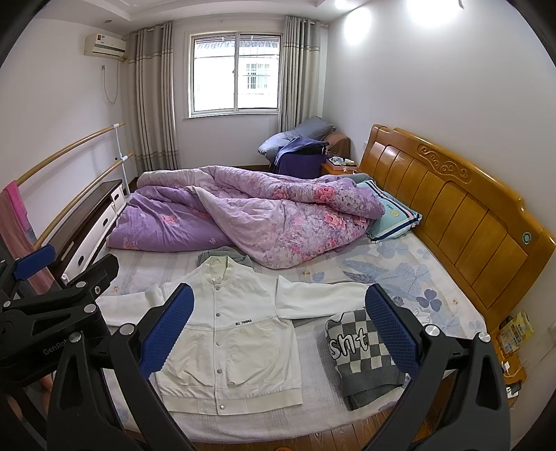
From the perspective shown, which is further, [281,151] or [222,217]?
[281,151]

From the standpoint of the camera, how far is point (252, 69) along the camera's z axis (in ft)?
8.306

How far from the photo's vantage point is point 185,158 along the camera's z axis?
116.72 inches

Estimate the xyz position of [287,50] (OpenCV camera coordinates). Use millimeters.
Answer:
(155, -2497, 2249)

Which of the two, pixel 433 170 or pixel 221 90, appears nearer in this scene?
pixel 433 170

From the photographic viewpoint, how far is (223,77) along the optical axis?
253.0 cm

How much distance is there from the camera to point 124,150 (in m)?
2.464

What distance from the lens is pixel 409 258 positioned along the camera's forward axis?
3.344ft

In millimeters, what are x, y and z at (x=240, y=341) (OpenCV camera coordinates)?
(-124, 396, 658)

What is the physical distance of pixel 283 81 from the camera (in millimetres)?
2533

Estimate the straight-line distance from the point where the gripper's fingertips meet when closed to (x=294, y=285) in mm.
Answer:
789

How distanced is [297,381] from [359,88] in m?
2.466

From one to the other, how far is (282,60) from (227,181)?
7.552 ft

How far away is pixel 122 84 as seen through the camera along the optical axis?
1.985m

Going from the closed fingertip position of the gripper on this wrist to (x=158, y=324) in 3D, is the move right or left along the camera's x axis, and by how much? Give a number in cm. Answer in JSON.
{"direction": "left", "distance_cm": 5.8}

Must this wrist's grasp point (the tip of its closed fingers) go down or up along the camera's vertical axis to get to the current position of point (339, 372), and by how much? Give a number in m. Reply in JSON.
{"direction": "down", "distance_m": 0.419}

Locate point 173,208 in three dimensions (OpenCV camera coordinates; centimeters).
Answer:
(-62.8, -11.4, 119.9)

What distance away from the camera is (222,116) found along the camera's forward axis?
2.750 meters

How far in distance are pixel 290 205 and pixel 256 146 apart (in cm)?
224.3

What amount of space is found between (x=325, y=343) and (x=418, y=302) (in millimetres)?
498

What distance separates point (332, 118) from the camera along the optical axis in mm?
2588

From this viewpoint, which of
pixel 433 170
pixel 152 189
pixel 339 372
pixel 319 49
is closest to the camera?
pixel 339 372

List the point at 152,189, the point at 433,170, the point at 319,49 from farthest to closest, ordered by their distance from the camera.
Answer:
the point at 319,49
the point at 152,189
the point at 433,170

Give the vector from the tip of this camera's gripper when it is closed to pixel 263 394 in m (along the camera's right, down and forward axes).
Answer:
(-0.042, 0.476, 0.374)

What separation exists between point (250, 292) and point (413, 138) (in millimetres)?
1403

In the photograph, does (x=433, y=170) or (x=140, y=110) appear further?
(x=140, y=110)

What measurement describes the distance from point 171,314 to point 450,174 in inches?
53.75
